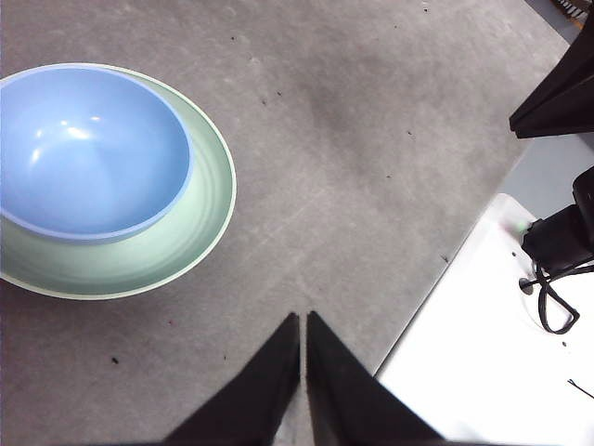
<question>What's the distance from my viewpoint to pixel (65, 369) in centimeters? Tell me briefly.</question>
<answer>Maybe 27.4 centimeters.</answer>
<question>If I drew a straight line from pixel (214, 426) to pixel (577, 85), how long would it be in centimeters? Tell me briefly.</question>
<answer>Roughly 26.6 centimeters in a straight line.</answer>
<question>closer one? pixel (31, 419) / pixel (355, 381)
Tell me briefly.</question>
<answer>Pixel (355, 381), it seems.</answer>
<question>Give me the range from the camera to pixel (278, 395). In centimeters, please. Answer in a sentence.</question>
<answer>It's roughly 8.1 centimeters from the lens.</answer>
<question>What's nearer the camera in this picture, pixel (348, 317) or pixel (577, 85)? Answer in a sentence.</question>
<answer>That's pixel (577, 85).</answer>
<question>camera to pixel (214, 426) distance pls
In centimeters, please. Tell me briefly.</question>
<answer>7.0 centimeters.</answer>
